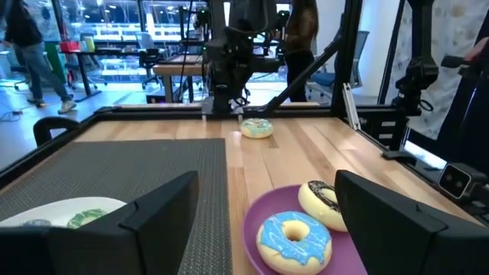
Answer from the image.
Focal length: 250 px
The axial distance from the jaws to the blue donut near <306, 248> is 0.104 metres.
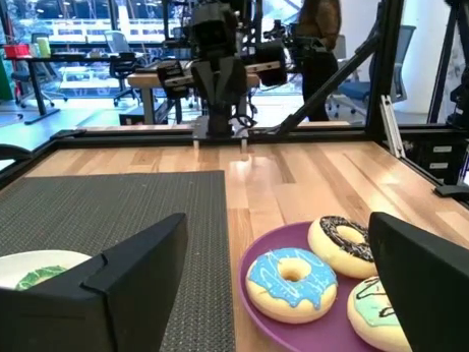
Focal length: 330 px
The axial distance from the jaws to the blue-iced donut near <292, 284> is 0.139 metres.
